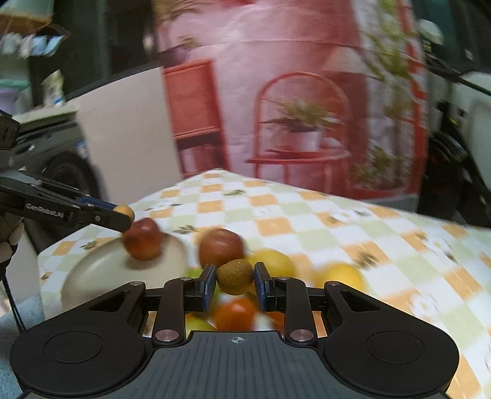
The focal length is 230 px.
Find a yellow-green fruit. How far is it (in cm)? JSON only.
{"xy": [278, 265], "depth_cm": 22.5}
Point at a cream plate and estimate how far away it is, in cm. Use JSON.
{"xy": [108, 268], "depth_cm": 31.8}
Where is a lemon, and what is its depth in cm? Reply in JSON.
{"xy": [341, 272], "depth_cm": 19.1}
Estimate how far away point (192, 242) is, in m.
0.374
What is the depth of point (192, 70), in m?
0.753
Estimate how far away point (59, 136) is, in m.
0.900
